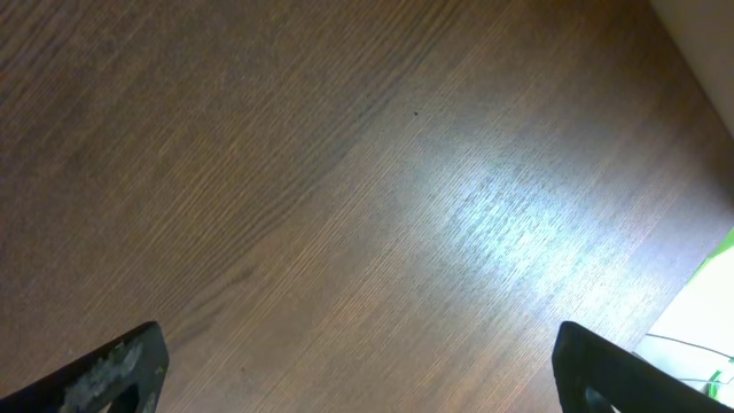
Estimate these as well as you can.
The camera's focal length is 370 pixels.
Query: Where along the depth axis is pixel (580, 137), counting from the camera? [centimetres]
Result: 32.2 cm.
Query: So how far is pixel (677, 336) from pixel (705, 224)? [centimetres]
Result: 13.1 cm.
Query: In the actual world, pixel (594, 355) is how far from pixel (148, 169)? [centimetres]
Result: 25.3 cm.
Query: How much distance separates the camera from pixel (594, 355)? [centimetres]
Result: 7.8 cm.
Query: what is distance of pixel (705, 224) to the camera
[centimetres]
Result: 38.5 cm.
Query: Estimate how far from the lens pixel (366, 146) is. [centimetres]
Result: 27.4 cm.
